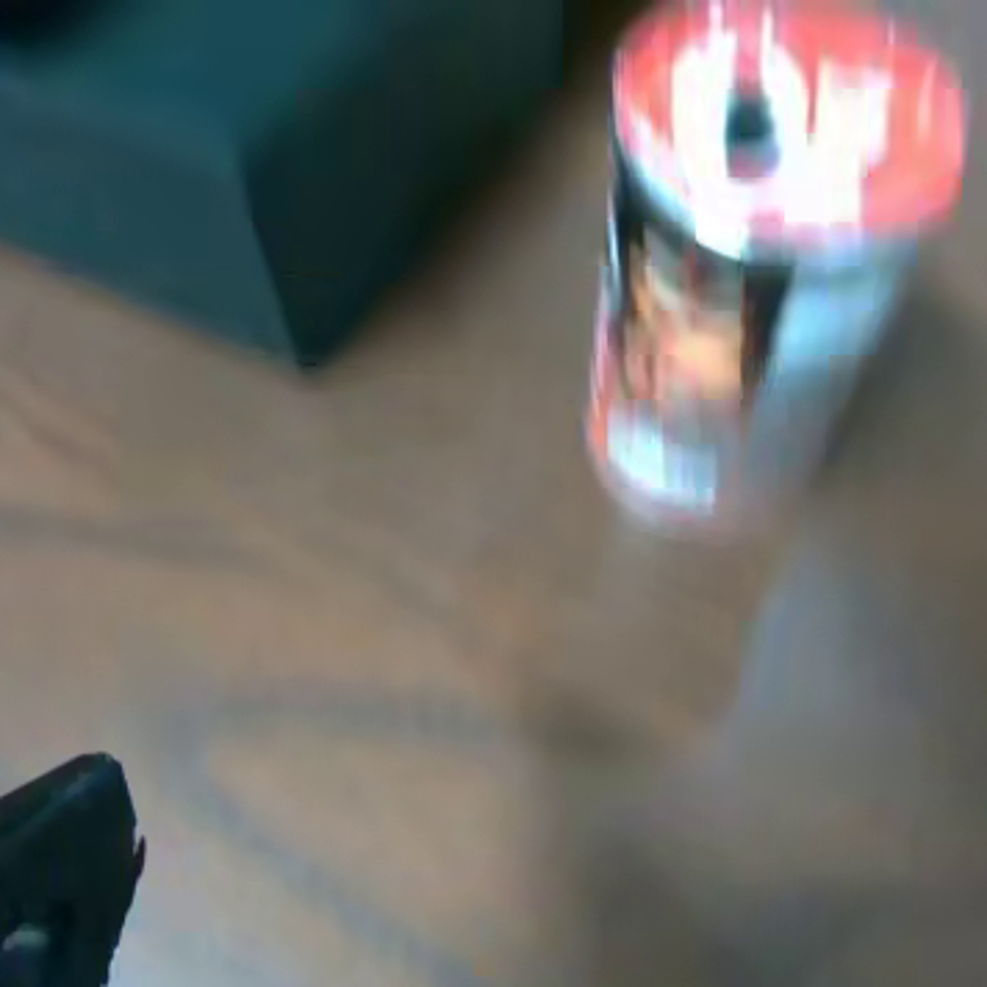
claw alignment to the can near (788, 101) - 0.046 m right, then 0.068 m up
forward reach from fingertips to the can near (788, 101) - 0.122 m
